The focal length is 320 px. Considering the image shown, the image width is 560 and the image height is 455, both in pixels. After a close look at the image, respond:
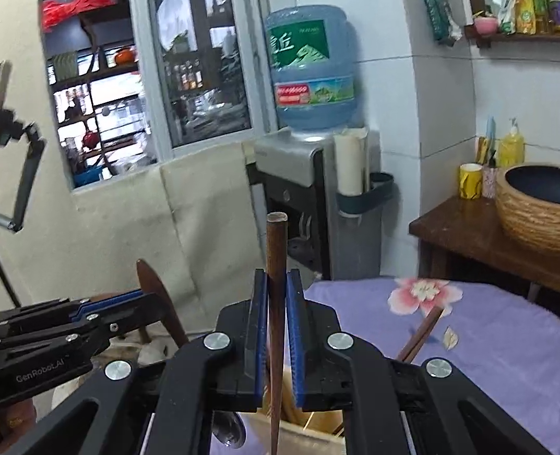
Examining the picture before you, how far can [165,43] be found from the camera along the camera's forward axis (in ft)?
3.041

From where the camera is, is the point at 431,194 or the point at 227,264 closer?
the point at 431,194

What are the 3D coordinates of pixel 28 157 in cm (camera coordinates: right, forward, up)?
(-36.1, 34.9, 9.0)

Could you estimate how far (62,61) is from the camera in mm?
810

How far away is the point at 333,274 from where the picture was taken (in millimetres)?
1054

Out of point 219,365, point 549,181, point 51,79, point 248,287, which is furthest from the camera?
point 248,287

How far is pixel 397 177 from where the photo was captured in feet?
3.204

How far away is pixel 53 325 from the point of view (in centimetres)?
16.8

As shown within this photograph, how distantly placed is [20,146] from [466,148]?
149.3 centimetres

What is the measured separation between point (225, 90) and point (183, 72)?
17.4cm

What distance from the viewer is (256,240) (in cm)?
125.3

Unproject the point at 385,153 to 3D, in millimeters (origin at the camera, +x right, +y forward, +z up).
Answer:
(341, 978, 235)

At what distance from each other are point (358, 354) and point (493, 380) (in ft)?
1.598

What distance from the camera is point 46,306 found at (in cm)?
17.6

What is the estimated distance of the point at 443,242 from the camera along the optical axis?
0.820m

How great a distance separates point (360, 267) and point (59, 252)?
3.417 feet

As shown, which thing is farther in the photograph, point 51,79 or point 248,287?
point 248,287

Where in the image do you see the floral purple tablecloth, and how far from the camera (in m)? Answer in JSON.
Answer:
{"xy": [510, 355], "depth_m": 0.409}

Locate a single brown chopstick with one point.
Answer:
[275,328]
